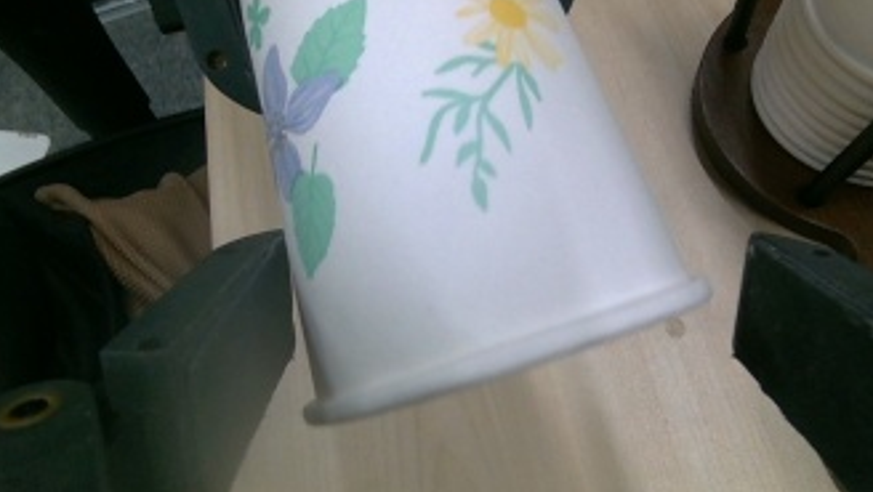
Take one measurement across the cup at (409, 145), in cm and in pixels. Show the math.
Physical span ≈ 4.6 cm
Endpoints: (275, 167), (609, 114)
Span in the image = √((609 - 275)² + (167 - 114)²) = 338 px
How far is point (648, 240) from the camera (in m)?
0.063
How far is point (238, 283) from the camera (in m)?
0.083
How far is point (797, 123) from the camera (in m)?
0.177
